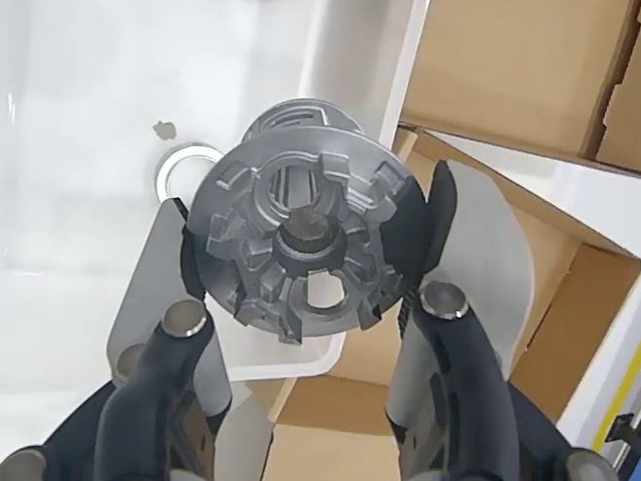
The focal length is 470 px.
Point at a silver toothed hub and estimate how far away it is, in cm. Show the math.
Pixel: (297, 205)
Opposite edges: (235, 316), (381, 146)
Size in the image = √((381 − 235)² + (316 − 146)²) = 224 px
True size ≈ 5.1 cm
Depth = focal length × true size / size in the image = 470 × 5.1 / 224 = 10.7 cm
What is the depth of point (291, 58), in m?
0.31
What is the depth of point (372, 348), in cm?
39.6
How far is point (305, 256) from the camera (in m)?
0.11
